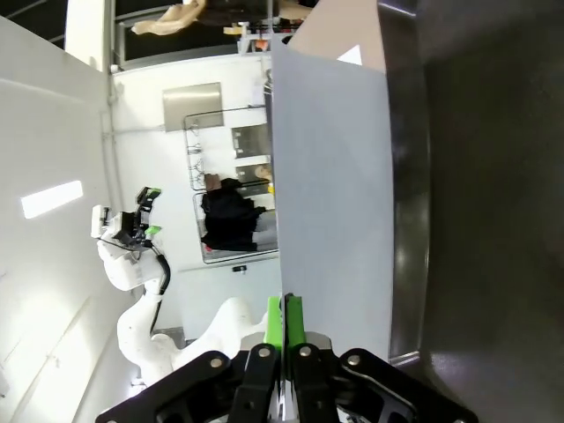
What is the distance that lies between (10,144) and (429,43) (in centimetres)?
216.7

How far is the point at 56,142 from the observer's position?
2.016 metres

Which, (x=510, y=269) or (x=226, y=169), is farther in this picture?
(x=226, y=169)

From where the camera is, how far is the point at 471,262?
25.1cm

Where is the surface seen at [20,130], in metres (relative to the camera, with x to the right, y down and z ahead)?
(-1.644, -0.585, 1.553)

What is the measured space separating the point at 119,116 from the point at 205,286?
211.5 cm

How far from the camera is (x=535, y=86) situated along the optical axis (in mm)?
133

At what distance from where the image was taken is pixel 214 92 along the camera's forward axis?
3.243 meters

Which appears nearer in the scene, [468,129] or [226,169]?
[468,129]

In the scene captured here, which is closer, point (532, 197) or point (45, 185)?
point (532, 197)

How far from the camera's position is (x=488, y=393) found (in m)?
0.225

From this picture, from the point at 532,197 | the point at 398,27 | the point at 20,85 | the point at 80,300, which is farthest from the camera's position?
the point at 80,300

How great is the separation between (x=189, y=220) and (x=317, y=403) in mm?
3422

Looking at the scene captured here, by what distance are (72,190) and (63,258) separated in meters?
0.571

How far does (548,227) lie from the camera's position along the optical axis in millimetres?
149

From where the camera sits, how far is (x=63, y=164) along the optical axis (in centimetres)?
212.3

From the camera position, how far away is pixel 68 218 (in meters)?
2.157

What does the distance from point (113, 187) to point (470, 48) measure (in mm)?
3362

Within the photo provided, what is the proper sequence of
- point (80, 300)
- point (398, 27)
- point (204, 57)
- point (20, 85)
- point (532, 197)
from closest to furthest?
point (532, 197) → point (398, 27) → point (20, 85) → point (80, 300) → point (204, 57)

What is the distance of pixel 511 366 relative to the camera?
7.55 inches

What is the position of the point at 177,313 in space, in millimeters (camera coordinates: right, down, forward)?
(-1103, 1044, 3444)

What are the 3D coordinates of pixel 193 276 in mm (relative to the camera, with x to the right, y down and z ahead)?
(-891, 603, 3419)

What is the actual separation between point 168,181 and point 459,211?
131.20 inches
